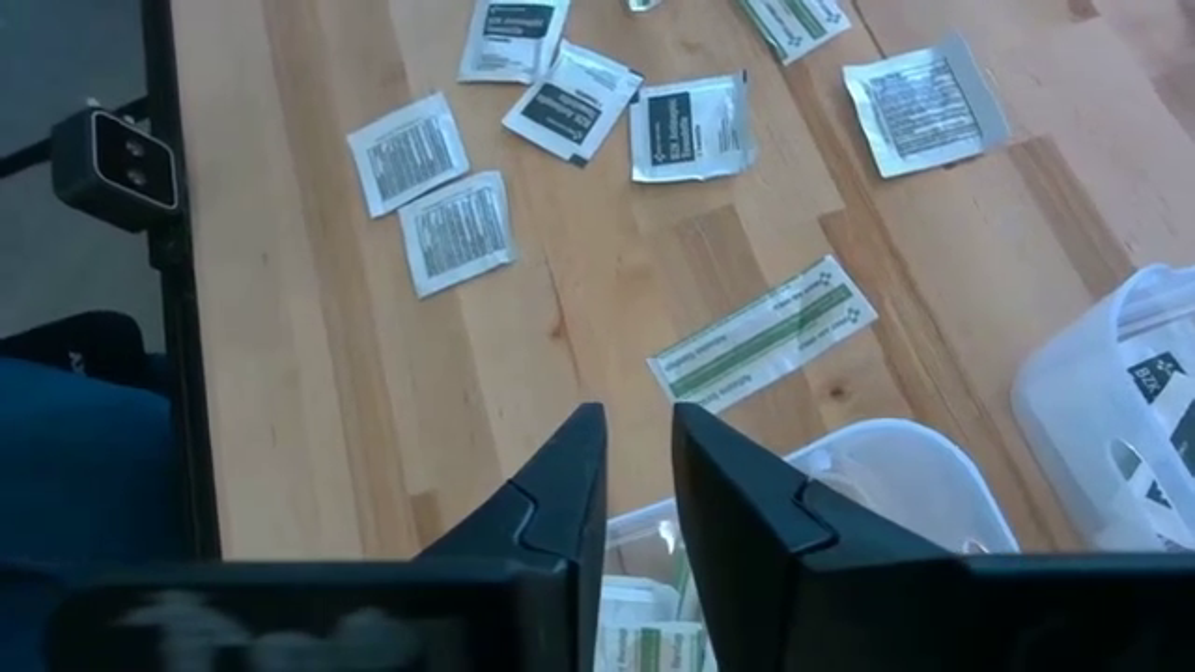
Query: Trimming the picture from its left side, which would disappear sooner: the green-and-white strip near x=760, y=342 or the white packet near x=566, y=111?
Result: the white packet
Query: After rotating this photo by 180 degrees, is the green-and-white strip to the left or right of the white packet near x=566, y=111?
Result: left
